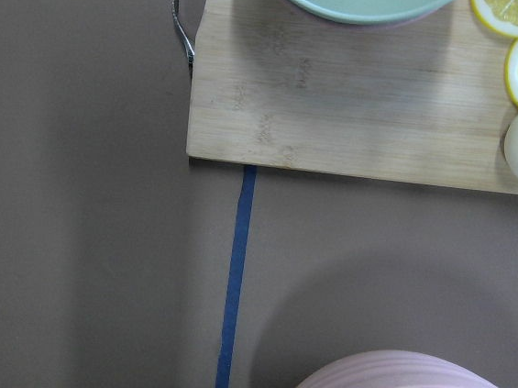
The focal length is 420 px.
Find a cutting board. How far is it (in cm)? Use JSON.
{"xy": [296, 90], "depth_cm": 27.7}
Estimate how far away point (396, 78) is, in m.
0.273
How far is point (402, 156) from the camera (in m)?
0.280
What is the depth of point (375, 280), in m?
0.303
